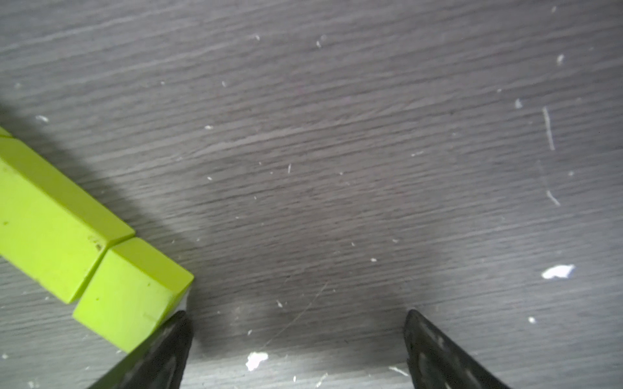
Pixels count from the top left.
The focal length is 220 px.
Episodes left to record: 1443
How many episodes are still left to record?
There are 1443 episodes left to record.
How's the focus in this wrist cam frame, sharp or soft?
The image is a bit soft, with the gripper tips at the bottom edge looking blurry.
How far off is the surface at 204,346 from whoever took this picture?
~96 mm
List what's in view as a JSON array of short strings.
["yellow-green blocks", "dark wood-grain surface", "black gripper fingers"]
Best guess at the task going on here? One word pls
Manipulation
